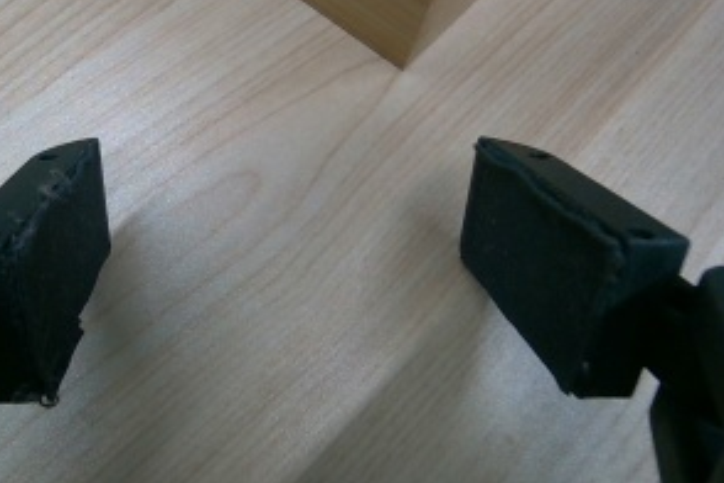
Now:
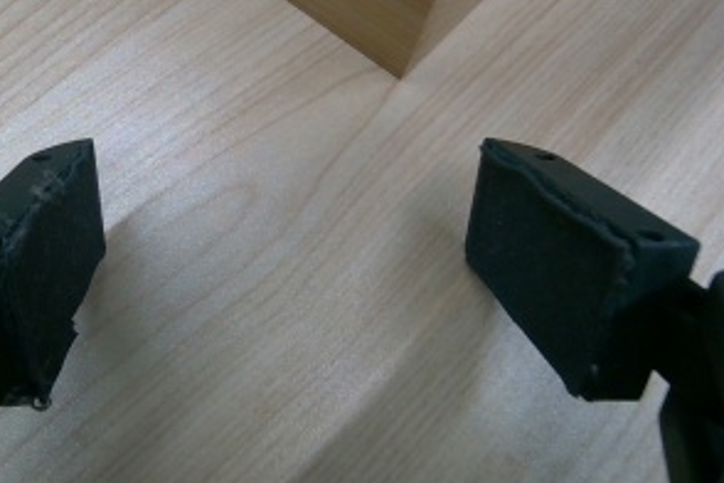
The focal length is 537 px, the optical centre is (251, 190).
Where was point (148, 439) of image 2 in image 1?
[154, 419]
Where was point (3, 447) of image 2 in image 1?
[11, 425]
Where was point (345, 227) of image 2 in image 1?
[348, 214]
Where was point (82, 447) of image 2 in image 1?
[88, 425]
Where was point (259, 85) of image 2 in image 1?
[263, 74]
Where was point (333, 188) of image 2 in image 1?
[336, 175]
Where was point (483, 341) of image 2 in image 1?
[483, 325]
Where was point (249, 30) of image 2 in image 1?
[254, 21]
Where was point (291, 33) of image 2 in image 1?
[295, 24]
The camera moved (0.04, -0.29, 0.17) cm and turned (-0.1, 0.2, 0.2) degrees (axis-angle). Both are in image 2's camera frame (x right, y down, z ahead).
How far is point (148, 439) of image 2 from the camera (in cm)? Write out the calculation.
Match in image 1: (154, 419)
Lens distortion: small
With the camera's turn undone = (154, 419) rotated by (0.1, -0.2, -0.2) degrees = (153, 418)
Shift in y = 418 − 439 = -21 px
Pixels from centre = 418 − 190 = 228 px
Depth = (focal length × move down − pixels from centre × move ahead) ÷ shift = (537 × (-0.29) − 228 × 0.17) ÷ (-21) = (-155.73 − 38.76) ÷ (-21) = -194.49 ÷ (-21) = 9.3 cm
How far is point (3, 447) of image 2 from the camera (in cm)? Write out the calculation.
Match in image 1: (11, 425)
Lens distortion: small
With the camera's turn undone = (11, 425) rotated by (0.1, -0.2, -0.2) degrees = (10, 425)
Shift in y = 425 − 447 = -22 px
Pixels from centre = 425 − 190 = 235 px
Depth = (focal length × move down − pixels from centre × move ahead) ÷ shift = (537 × (-0.29) − 235 × 0.17) ÷ (-22) = (-155.73 − 39.95) ÷ (-22) = -195.68 ÷ (-22) = 8.9 cm
